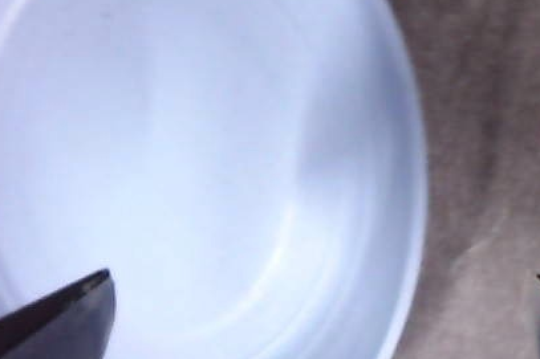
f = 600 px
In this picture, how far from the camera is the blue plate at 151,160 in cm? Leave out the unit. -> 20
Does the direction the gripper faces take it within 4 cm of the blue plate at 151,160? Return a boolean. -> False
